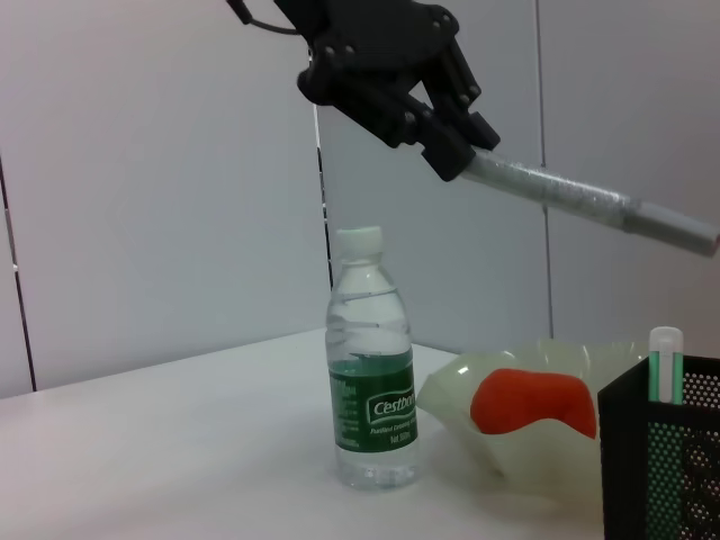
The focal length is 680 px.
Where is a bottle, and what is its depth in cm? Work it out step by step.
Pixel: (368, 345)
Edges: (358, 229), (381, 488)
Size in the image = sqrt((381 - 358)^2 + (488 - 229)^2) = 260 px
Actual size ≈ 17.5 cm
Depth = focal length * actual size / size in the image = 680 * 17.5 / 260 = 45.8 cm
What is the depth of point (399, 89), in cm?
36.7
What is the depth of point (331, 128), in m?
0.947
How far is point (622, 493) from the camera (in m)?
0.297
